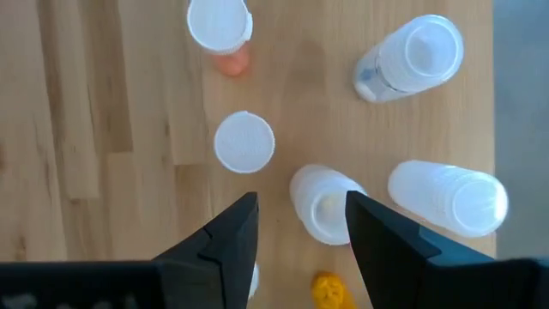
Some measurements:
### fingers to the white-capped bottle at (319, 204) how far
around 2.7 centimetres

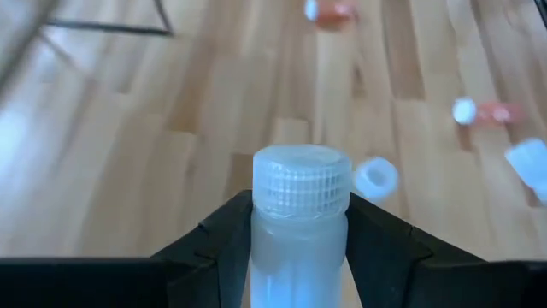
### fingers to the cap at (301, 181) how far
around 2.8 centimetres

